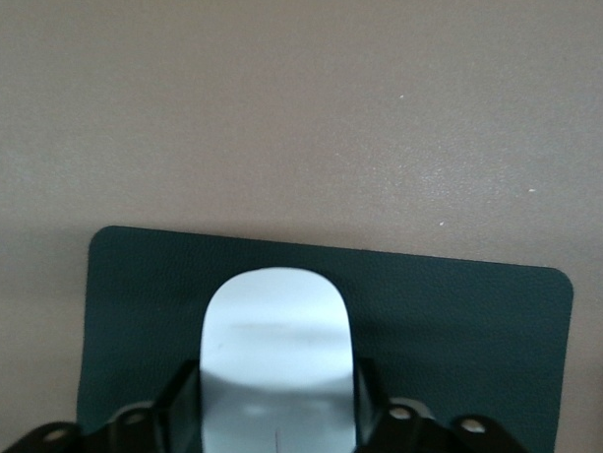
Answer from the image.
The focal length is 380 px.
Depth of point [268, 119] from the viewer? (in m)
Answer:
0.155 metres.
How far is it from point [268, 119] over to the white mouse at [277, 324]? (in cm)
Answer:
8.1 centimetres.
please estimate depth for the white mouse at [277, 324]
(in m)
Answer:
0.145 metres.
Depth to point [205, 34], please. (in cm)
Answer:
15.4 centimetres.
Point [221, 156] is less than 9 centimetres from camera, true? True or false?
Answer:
False.
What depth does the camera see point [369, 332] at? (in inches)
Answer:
6.2 inches.
